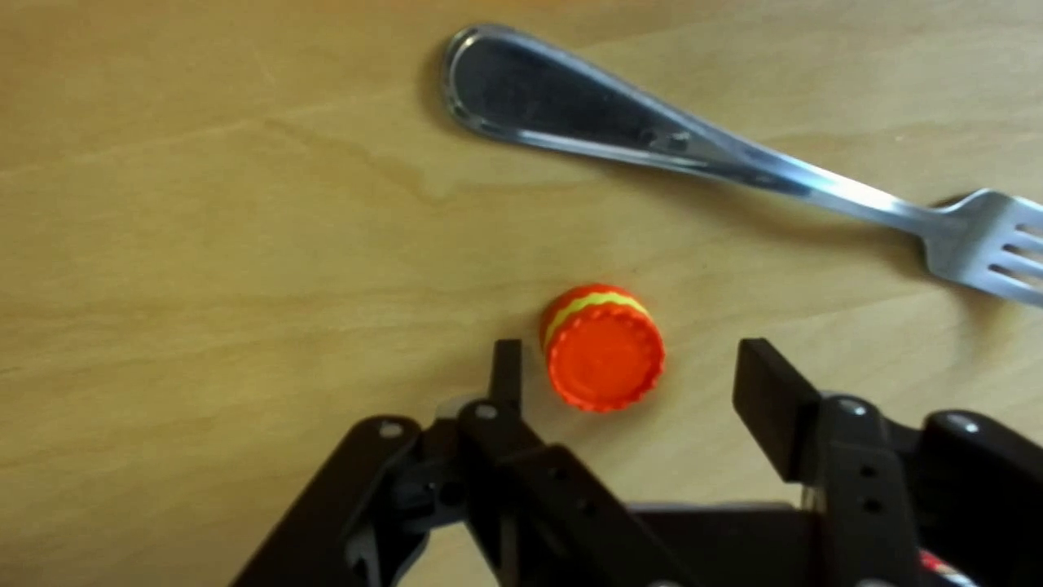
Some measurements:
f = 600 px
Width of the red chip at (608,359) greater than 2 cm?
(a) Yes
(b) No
a
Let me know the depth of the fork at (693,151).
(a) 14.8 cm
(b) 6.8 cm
a
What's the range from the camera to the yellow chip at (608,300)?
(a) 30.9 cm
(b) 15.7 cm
b
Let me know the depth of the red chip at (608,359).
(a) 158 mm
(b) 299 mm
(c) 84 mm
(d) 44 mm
a
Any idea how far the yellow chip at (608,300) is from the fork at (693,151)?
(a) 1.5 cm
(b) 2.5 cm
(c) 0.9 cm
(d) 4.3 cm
d
